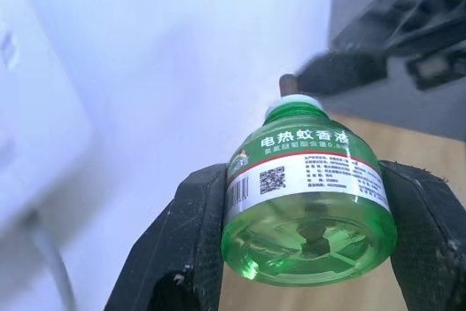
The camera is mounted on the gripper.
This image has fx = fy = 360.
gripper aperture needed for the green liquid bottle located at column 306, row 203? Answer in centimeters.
~3.6cm
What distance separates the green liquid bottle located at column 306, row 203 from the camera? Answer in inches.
~2.7in
